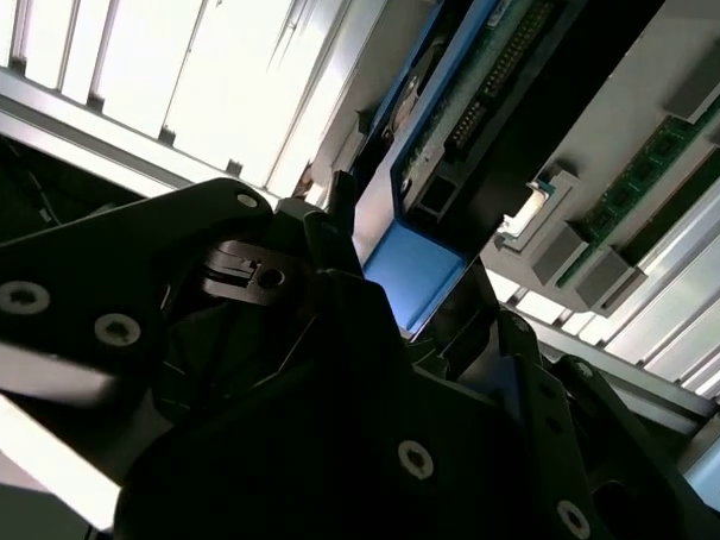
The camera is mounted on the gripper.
Prompt: which is deeper the spot at pixel [16, 194] or the spot at pixel [153, 339]
Response: the spot at pixel [16, 194]

Prompt: camera to the spot at pixel [14, 384] distance pls
[centimeters]
Response: 6.0 cm

Prompt: Could you check if the spot at pixel [594, 239] is closer to the camera than 10 cm?
Response: no

Prompt: What is the Euclidean distance between the spot at pixel [208, 119] and the spot at pixel [200, 58]? [centimeters]
Response: 3.1 cm

Prompt: So how far away from us is the spot at pixel [200, 58] in this picture? [centimeters]
Response: 24.0 cm

Prompt: Quick one: depth of the spot at pixel [208, 119]? [centimeters]
Response: 25.6 cm

Prompt: Report the depth value at the spot at pixel [57, 144]. [centimeters]
Response: 26.0 cm

Prompt: How far is the spot at pixel [594, 239] from the spot at pixel [57, 144]? [centimeters]
Response: 30.6 cm

